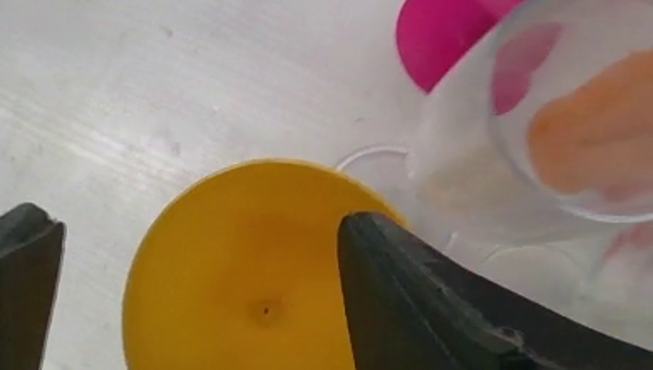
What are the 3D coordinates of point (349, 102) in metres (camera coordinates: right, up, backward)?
(0.010, 0.042, -0.370)

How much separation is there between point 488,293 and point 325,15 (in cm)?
29.3

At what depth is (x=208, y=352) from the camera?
0.186 metres

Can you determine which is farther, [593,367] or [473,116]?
[473,116]

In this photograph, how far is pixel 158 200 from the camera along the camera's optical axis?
1.142ft

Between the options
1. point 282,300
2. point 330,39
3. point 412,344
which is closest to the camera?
point 412,344

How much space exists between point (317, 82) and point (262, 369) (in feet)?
0.678

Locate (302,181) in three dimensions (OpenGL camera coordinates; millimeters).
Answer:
(-7, 1, -192)

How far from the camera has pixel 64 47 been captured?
1.158 feet

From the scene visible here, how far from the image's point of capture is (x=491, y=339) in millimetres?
86

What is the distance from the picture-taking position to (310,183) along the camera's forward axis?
19.2 centimetres

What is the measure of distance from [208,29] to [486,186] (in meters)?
0.231

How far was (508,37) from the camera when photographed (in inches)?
6.34

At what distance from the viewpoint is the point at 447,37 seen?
381 mm

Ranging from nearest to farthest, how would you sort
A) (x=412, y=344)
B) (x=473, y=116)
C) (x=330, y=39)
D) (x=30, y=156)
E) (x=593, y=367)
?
1. (x=593, y=367)
2. (x=412, y=344)
3. (x=473, y=116)
4. (x=30, y=156)
5. (x=330, y=39)

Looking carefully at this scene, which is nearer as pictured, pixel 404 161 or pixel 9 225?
pixel 9 225

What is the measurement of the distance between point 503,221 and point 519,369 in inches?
4.35

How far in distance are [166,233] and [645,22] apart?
0.397 ft

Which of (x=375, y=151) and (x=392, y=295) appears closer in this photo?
(x=392, y=295)

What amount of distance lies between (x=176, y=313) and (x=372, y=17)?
0.238m

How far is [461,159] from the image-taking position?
7.03 inches

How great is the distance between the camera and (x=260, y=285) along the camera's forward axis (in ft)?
0.628

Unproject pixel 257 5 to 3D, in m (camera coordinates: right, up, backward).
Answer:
(-0.037, 0.094, -0.372)
